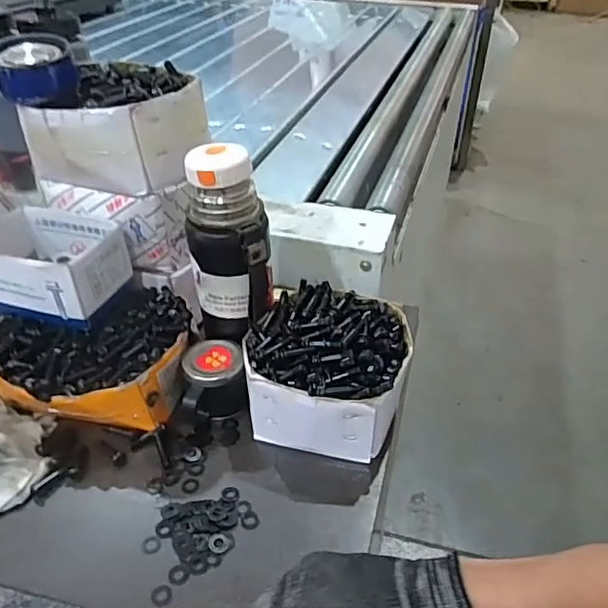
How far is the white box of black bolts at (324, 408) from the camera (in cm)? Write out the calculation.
Opposite edges: (327, 282), (327, 457)
Real span ≈ 17.2 cm
Span in pixels = 457 − 282 = 175 px
Focal length ≈ 530 px
Depth = focal length × real span ÷ span in pixels = 530 × 17.2 ÷ 175 = 52.1 cm
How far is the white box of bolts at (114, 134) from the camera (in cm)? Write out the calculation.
Opposite edges: (31, 159), (209, 129)
Real span ≈ 17.7 cm
Span in pixels = √((209 − 31)² + (159 − 129)²) = 181 px
Depth = focal length × real span ÷ span in pixels = 530 × 17.7 ÷ 181 = 51.8 cm
